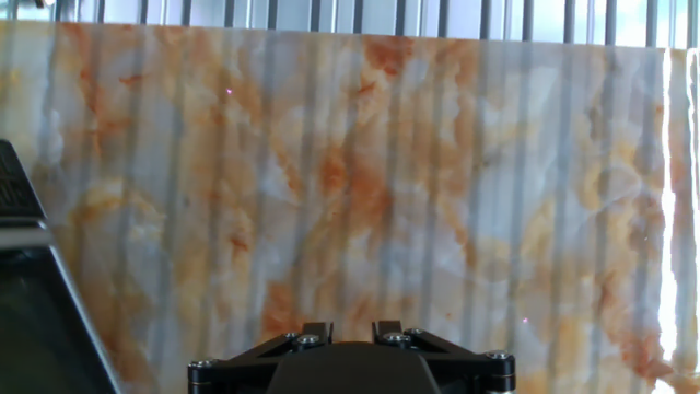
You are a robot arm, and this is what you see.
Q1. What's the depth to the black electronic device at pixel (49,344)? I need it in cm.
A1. around 39.3 cm

